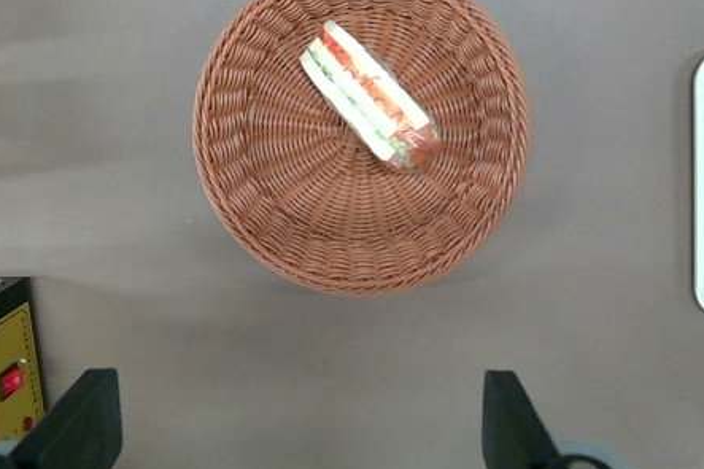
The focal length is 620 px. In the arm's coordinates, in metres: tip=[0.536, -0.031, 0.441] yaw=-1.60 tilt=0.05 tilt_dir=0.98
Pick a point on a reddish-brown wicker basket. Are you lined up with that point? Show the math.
Reddish-brown wicker basket: pixel (345, 224)
Where the gripper would land: (357, 175)
Offset right in the image ≈ -0.012 m
Offset up in the image ≈ -0.048 m
Image right, in the arm's axes = (cos(yaw), sin(yaw)) = (cos(-1.60), sin(-1.60)) = (-0.029, -1.000)
Image up, in the arm's axes = (-sin(yaw), cos(yaw)) = (1.000, -0.029)
Move = offset right * image right + offset up * image up = -0.012 * (-0.029, -1.000) + (-0.048) * (1.000, -0.029) = (-0.048, 0.013) m
Target = tip + move = (0.536, -0.031) + (-0.048, 0.013) = (0.488, -0.018) m
Distance to move = sqrt((-0.048)^2 + 0.013^2) = 0.050 m
Lined up (within 0.02 m)? 0.050 >= 0.02, so no
